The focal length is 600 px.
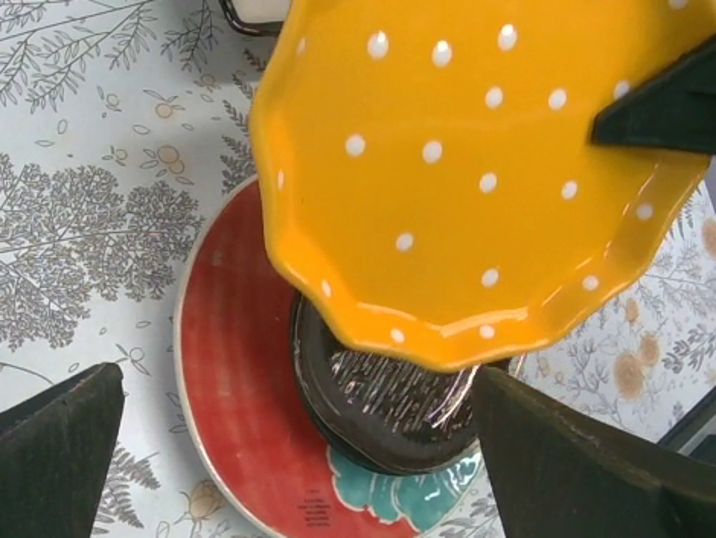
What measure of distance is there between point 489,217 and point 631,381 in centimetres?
32.5

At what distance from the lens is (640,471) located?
0.278ft

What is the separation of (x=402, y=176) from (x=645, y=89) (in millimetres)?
102

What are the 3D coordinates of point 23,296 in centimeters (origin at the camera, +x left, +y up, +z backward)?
(14.9, -1.2, -25.3)

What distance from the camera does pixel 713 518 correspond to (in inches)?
2.57

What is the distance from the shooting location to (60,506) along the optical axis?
0.346ft

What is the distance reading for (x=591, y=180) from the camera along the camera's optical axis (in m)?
0.27

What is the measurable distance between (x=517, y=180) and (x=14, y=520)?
22.2 centimetres

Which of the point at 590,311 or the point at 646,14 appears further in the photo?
the point at 590,311

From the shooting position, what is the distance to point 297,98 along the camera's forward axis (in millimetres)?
214

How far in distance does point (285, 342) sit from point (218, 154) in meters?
0.11

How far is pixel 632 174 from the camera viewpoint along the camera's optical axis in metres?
0.28

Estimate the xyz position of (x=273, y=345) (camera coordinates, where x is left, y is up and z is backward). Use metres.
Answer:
(0.044, -0.040, -0.308)

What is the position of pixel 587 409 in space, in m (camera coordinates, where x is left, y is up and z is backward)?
(-0.176, -0.109, -0.471)

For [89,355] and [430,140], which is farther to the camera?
[89,355]

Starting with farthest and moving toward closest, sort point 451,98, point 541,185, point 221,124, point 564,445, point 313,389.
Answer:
point 221,124
point 313,389
point 541,185
point 451,98
point 564,445

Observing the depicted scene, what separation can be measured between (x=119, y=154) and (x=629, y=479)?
0.901ft

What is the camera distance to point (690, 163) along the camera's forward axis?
0.880ft

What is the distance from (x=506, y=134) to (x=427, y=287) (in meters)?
0.07

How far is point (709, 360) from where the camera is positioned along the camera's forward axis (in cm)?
59.1

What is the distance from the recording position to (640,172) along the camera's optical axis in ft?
0.90

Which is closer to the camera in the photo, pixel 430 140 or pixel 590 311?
pixel 430 140

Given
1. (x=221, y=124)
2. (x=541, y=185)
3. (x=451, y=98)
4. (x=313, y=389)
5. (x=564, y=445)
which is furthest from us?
(x=221, y=124)
